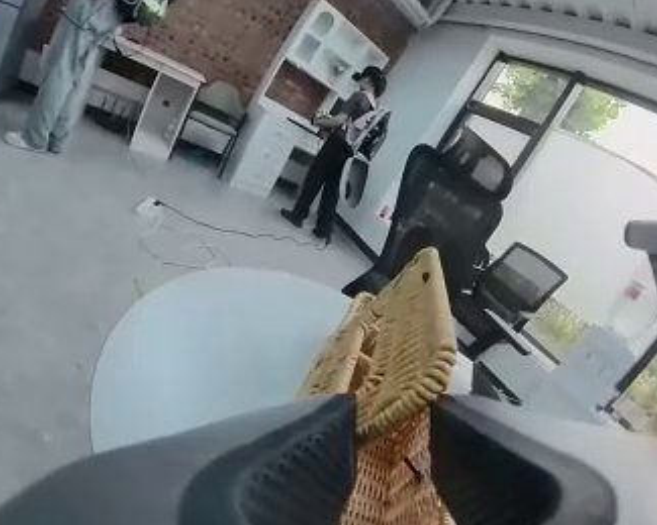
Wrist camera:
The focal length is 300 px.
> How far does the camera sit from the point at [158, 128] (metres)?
approx. 2.51 m
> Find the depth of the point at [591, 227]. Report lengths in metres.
approx. 1.86 m
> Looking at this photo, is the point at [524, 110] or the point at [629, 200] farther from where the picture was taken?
the point at [524, 110]
